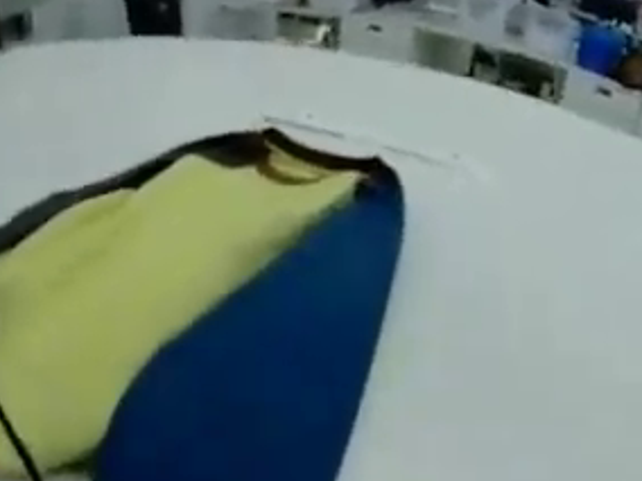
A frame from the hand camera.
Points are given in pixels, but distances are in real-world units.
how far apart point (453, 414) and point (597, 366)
0.128m
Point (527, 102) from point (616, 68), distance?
1.545m
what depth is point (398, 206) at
0.404m
